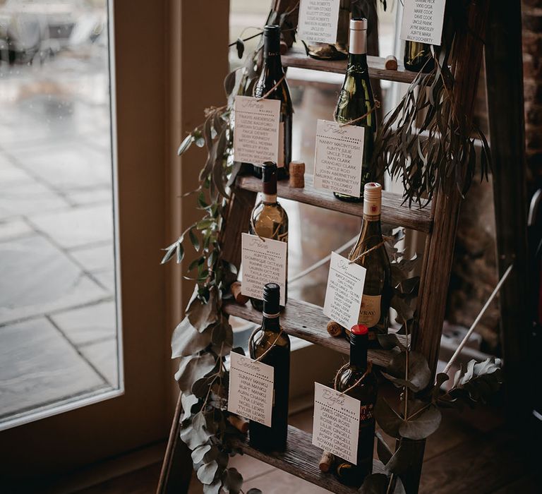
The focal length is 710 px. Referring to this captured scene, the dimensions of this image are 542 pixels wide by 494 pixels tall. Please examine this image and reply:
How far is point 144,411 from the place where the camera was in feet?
6.95

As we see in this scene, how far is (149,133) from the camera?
6.12 ft

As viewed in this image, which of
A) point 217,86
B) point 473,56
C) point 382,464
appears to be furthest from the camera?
point 217,86

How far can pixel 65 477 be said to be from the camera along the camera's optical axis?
2027 millimetres

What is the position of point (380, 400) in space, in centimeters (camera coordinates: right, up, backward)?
(21, -29, -136)

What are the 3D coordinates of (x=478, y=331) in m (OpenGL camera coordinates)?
(0.76, -0.31, -2.60)

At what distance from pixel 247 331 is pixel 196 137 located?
877 millimetres

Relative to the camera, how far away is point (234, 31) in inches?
74.6

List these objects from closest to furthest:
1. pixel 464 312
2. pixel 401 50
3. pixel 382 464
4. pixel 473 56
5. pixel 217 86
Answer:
pixel 473 56 < pixel 382 464 < pixel 217 86 < pixel 401 50 < pixel 464 312

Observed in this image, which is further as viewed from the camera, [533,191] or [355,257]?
[533,191]

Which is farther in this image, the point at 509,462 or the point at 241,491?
the point at 509,462

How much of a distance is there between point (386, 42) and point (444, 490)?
139 cm

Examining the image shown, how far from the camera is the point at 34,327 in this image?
1910 mm

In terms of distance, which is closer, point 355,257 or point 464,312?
point 355,257

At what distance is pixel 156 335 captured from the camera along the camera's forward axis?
206 cm

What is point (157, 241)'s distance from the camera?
197 cm

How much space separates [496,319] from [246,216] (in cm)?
131

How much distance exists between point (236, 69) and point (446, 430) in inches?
56.6

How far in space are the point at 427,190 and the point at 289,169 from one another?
0.93ft

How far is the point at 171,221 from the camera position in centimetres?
196

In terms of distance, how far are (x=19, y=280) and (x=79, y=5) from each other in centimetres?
71

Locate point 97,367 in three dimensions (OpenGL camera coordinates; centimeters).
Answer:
(-50, -34, -204)

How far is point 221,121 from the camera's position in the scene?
5.01 feet
